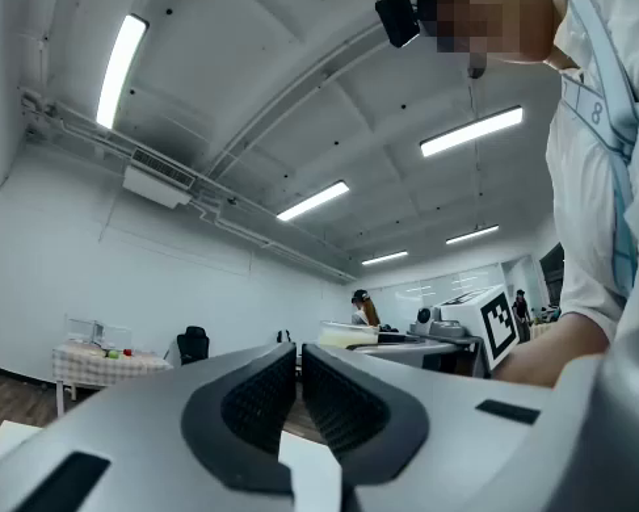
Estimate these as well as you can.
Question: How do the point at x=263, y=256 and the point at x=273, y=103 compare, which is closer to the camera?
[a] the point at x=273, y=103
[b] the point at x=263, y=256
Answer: a

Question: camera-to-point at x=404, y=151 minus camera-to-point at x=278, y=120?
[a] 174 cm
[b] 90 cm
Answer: b

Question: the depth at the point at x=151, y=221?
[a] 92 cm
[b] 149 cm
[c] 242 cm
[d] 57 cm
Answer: c

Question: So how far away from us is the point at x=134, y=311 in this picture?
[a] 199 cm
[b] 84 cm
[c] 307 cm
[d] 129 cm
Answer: a

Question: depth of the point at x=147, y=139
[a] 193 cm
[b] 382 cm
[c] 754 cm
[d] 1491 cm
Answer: a

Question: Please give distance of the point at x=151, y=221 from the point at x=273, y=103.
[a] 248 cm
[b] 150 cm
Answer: a

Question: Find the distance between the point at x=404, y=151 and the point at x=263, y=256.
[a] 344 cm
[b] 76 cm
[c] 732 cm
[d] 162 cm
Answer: a

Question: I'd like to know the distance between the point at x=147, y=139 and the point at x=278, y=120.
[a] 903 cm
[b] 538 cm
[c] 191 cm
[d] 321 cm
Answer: c

